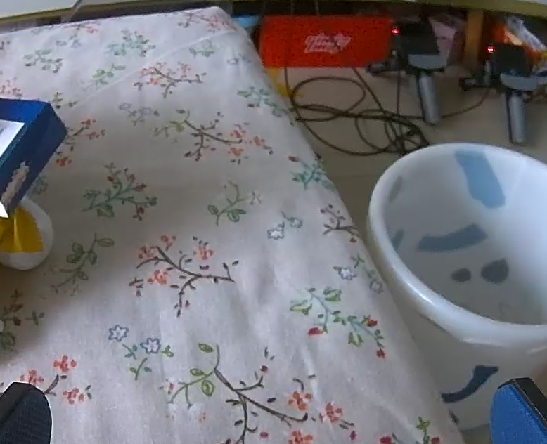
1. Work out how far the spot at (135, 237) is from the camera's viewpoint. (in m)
0.275 metres
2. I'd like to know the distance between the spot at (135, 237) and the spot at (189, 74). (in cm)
17.6 centimetres
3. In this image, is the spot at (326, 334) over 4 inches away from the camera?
yes
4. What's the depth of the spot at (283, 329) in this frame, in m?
0.240 metres
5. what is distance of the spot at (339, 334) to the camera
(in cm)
24.0 centimetres
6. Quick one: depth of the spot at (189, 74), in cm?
39.5 centimetres
